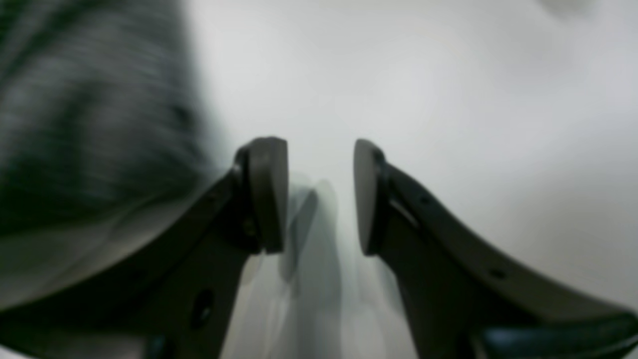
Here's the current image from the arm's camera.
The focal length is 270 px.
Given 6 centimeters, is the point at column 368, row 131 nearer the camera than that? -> No.
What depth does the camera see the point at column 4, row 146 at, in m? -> 0.114 meters.
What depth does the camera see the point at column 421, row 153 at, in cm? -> 13.6 centimeters.
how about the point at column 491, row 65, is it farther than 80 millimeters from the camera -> Yes.
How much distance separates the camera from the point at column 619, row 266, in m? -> 0.138 meters.
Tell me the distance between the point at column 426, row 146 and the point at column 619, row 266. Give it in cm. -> 11.8 centimeters.
